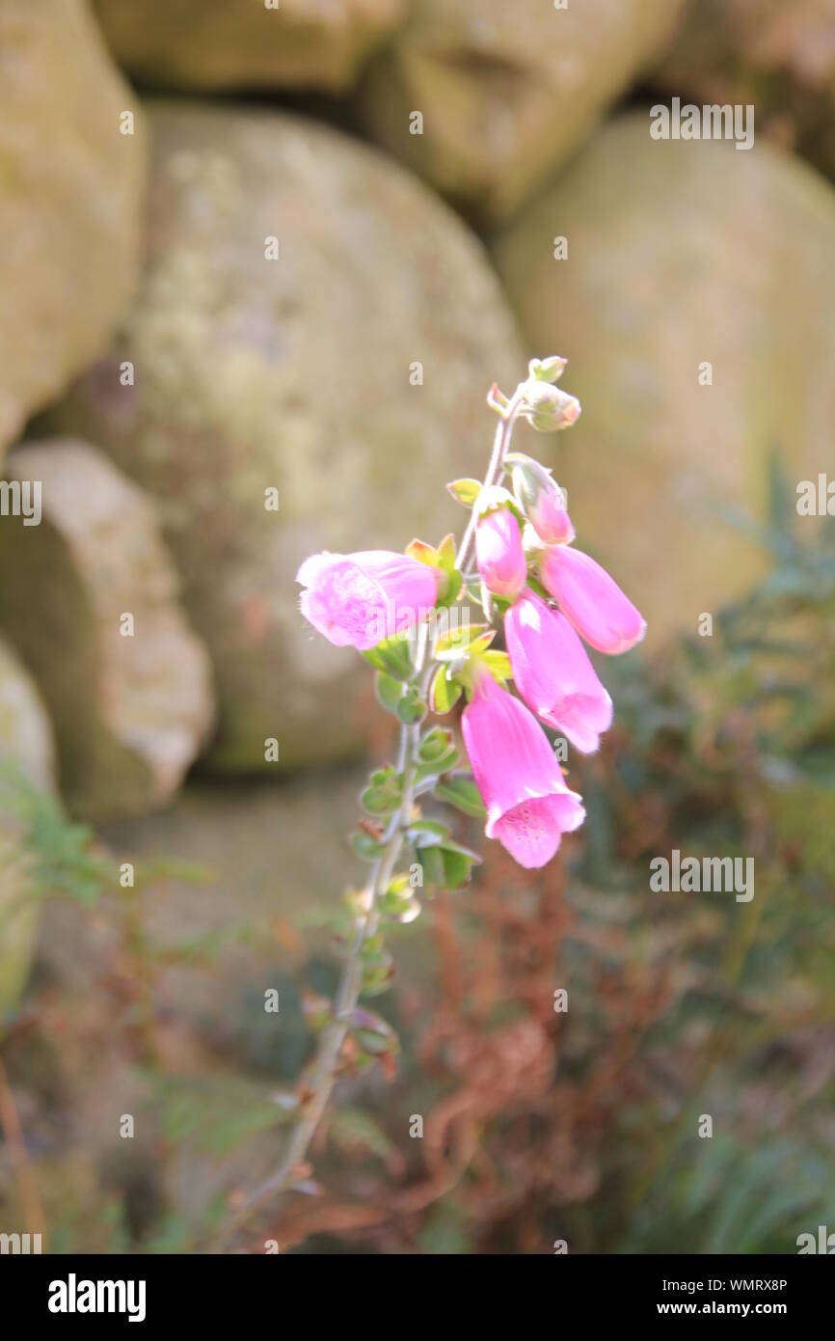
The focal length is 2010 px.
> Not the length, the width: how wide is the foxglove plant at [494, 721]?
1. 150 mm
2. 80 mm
2
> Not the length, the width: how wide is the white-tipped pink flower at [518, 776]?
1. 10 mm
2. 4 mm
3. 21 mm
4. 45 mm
3
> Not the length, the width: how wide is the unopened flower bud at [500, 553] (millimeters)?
11 mm
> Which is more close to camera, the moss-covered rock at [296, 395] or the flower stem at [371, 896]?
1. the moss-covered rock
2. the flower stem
2
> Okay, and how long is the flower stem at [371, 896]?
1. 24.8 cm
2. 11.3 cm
1
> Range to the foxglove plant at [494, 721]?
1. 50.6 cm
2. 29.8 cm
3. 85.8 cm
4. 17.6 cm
1
